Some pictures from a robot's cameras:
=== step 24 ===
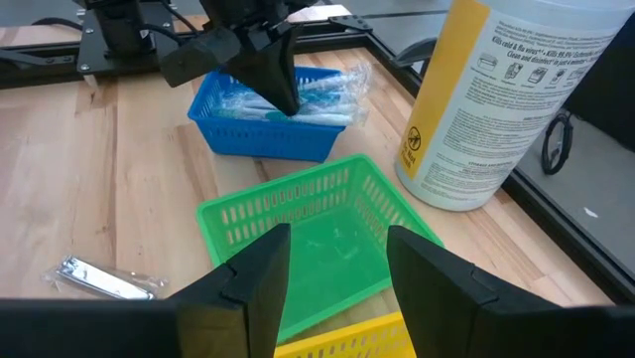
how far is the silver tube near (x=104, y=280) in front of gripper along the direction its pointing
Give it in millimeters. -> approximately 105mm
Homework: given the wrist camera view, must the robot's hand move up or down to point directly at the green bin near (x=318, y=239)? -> down
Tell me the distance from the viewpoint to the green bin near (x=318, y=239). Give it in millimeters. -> approximately 289mm
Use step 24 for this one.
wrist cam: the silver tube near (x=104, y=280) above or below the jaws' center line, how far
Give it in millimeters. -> down: 101mm
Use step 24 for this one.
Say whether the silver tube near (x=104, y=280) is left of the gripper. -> yep
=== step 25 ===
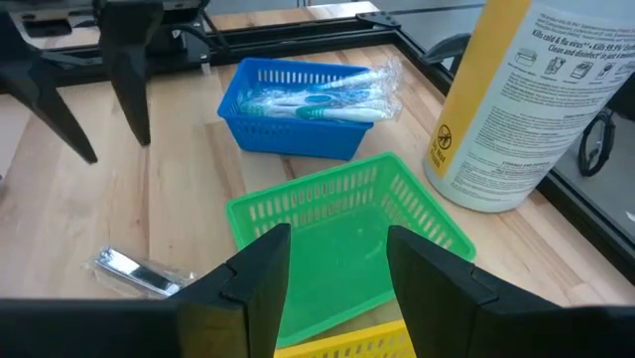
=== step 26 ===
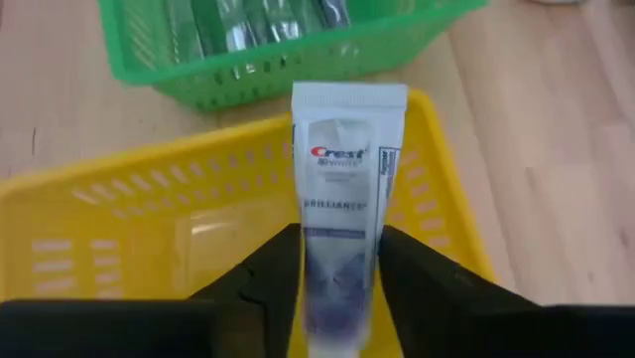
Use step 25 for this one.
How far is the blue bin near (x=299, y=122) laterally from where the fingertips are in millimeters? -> left: 26mm
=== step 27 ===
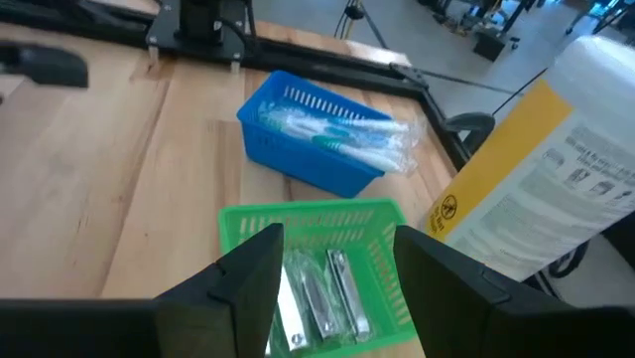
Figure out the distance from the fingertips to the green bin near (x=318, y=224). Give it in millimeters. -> approximately 160mm
